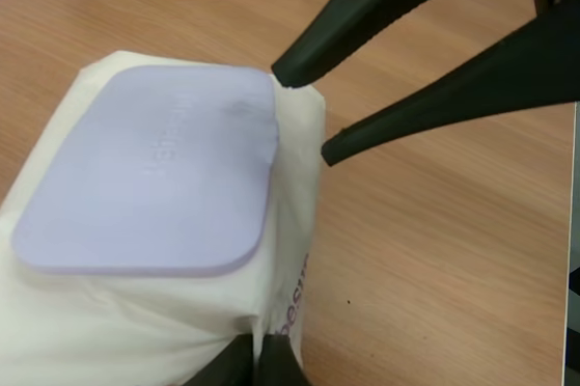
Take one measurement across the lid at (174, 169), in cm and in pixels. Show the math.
Real size ≈ 7.2 cm
Endpoints: (49, 167), (269, 172)
Size in the image = sqrt((269 - 49)^2 + (172 - 167)^2) = 220 px
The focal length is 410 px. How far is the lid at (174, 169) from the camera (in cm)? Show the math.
Distance = focal length * real size / size in the image = 410 * 7.2 / 220 = 13.4 cm
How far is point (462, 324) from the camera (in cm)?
22.3
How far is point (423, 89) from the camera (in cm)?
10.1
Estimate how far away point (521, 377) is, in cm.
21.2
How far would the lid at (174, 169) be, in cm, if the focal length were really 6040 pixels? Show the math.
Distance = focal length * real size / size in the image = 6040 * 7.2 / 220 = 197.7 cm
